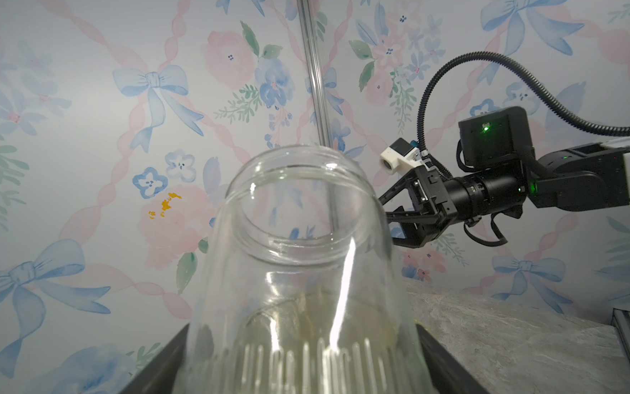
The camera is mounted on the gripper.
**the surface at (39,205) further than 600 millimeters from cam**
no

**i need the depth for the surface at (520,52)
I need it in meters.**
0.527 meters, roughly.

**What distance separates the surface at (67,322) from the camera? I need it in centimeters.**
About 40.7 centimeters.

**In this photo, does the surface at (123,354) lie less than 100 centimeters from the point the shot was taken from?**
yes

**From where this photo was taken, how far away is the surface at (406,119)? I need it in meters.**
Depth: 0.711 meters.

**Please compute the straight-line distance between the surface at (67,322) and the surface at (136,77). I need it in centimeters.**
roughly 44.5 centimeters

